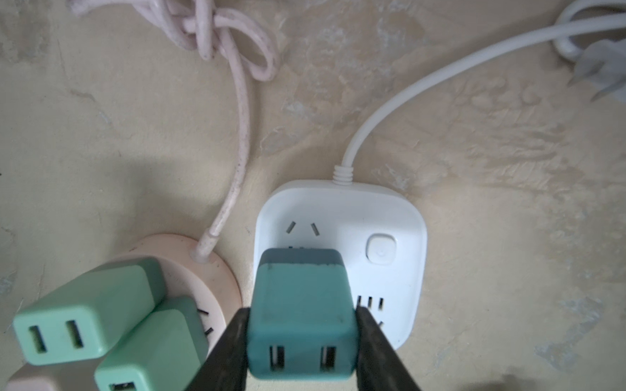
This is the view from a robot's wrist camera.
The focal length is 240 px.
Input: Compute the depth of the spot at (260,118) in camera coordinates. Tell me briefly.
Output: The estimated depth of the spot at (260,118) from the camera is 15.0 cm.
Input: How much farther than the spot at (396,375) is the spot at (377,223) from the camera? Tell me briefly.
Output: Relative to the spot at (396,375), the spot at (377,223) is further back by 6.9 cm.
Input: I need the actual distance from the spot at (230,235) to the spot at (425,96), not the on-screen one. Tell me briefly.
Output: Straight-line distance, the spot at (230,235) to the spot at (425,96): 15.2 cm.
